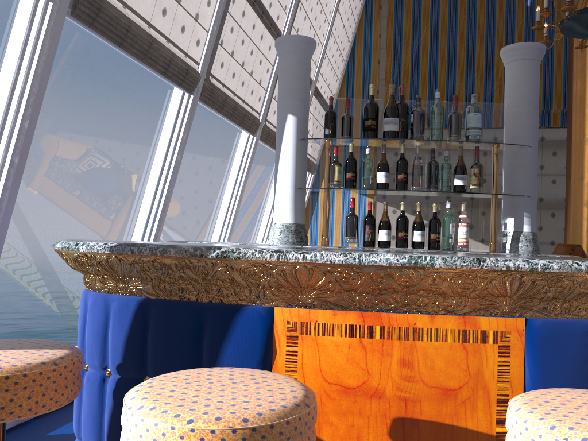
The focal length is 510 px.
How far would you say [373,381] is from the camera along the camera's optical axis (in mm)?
1411

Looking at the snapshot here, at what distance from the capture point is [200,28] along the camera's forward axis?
145 inches

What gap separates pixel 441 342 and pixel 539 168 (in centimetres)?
695

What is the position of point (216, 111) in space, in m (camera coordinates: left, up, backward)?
(0.74, 0.96, -4.28)

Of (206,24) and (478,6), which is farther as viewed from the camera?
(478,6)

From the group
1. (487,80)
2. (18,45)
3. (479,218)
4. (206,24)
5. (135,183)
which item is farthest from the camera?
(135,183)

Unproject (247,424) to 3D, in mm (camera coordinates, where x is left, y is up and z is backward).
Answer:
(99, -341, -878)

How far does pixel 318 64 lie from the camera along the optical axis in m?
6.72

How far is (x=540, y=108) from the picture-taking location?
741 centimetres

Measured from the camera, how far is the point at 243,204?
28.4 m

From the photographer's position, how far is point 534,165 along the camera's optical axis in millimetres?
2729

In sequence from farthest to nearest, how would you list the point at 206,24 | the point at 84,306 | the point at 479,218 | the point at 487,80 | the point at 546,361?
the point at 487,80 → the point at 206,24 → the point at 479,218 → the point at 84,306 → the point at 546,361

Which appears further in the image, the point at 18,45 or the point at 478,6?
the point at 478,6

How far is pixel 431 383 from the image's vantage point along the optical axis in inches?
55.3

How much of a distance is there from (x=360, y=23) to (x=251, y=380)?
314 inches

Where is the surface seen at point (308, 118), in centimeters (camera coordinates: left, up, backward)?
(-2, 59, -280)

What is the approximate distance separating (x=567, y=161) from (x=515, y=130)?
12.4 ft

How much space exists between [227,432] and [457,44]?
788 cm

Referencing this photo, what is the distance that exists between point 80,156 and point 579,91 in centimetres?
2200

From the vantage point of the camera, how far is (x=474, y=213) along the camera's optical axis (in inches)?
108

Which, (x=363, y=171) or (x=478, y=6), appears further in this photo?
(x=478, y=6)

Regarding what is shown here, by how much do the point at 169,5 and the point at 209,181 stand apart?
24.3 meters

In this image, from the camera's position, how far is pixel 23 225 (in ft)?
70.7
